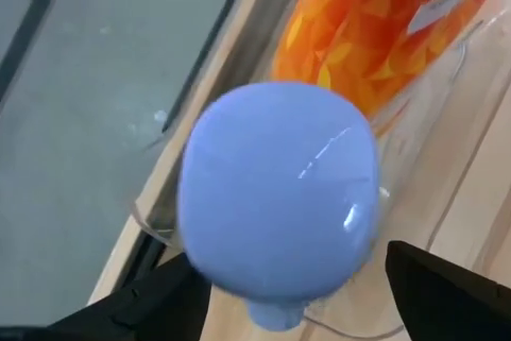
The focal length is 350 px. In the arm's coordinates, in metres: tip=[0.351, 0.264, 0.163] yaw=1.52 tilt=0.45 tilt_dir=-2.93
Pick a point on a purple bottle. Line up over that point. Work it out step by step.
Purple bottle: pixel (280, 203)
Going straight down, the gripper lands at: (302, 254)
Error right in the image ≈ -0.004 m
Error up in the image ≈ 0.014 m
Image right, in the arm's axes = (cos(yaw), sin(yaw)) = (cos(1.52), sin(1.52)) = (0.051, 0.999)
Image up, in the arm's axes = (-sin(yaw), cos(yaw)) = (-0.999, 0.051)
Move = error right · image right + error up · image up = -0.004 · (0.051, 0.999) + 0.014 · (-0.999, 0.051) = (-0.014, -0.003) m
Target = tip + move = (0.351, 0.264) + (-0.014, -0.003) = (0.337, 0.261) m
Distance to move = √((-0.014)² + (-0.003)²) = 0.014 m
Lined up before moving (within 0.02 m)? 0.014 < 0.02, so yes
